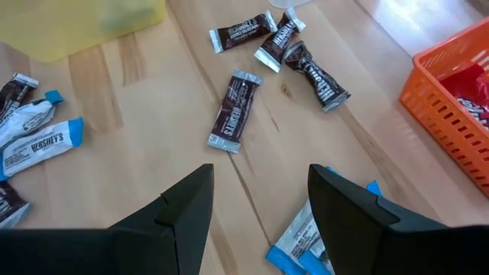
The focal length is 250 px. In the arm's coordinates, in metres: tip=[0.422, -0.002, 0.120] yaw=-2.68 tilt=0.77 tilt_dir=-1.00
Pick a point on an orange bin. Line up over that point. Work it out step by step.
Orange bin: pixel (457, 131)
Spot straight below the gripper: (269, 211)
Offset right in the picture ~ 0.158 m
Offset up in the picture ~ 0.059 m
Picture right, in the arm's axes = (cos(yaw), sin(yaw)) = (cos(-2.68), sin(-2.68)) = (-0.895, -0.445)
Picture up, in the arm's axes = (-sin(yaw), cos(yaw)) = (0.445, -0.895)
Move = offset right * picture right + offset up * picture up = 0.158 * (-0.895, -0.445) + 0.059 * (0.445, -0.895) = (-0.115, -0.123) m
Goal = tip + move = (0.422, -0.002) + (-0.115, -0.123) = (0.307, -0.125) m
Distance to move = sqrt((-0.115)**2 + (-0.123)**2) = 0.168 m
Lined up already (within 0.02 m)? 0.168 >= 0.02, so no
